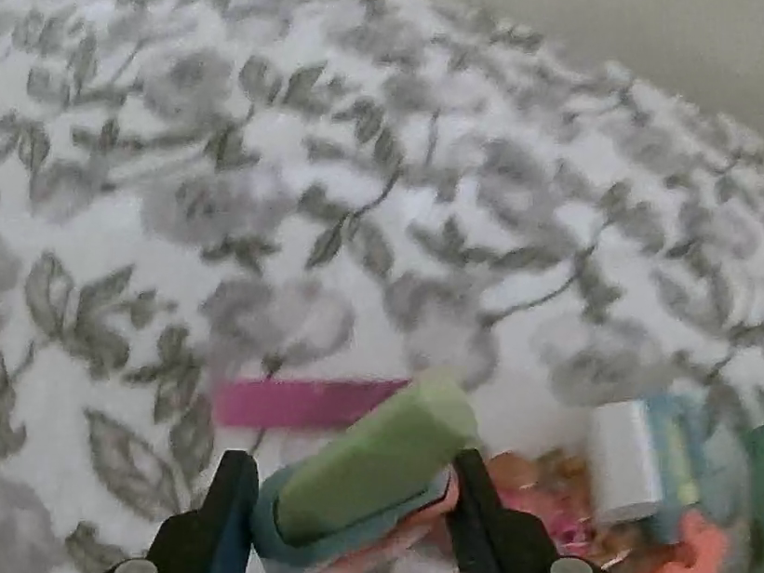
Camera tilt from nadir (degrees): 35 degrees
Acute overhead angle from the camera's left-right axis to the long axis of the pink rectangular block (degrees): 5 degrees
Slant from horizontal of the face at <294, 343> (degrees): 0 degrees
